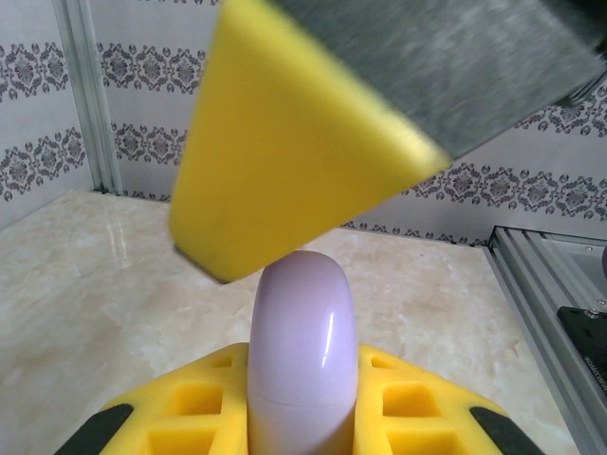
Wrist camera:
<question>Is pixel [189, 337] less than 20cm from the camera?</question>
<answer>no</answer>
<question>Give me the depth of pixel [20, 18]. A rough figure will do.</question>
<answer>The depth is 0.52m.</answer>
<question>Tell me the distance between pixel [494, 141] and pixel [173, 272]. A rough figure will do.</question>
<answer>The distance is about 0.51m.</answer>
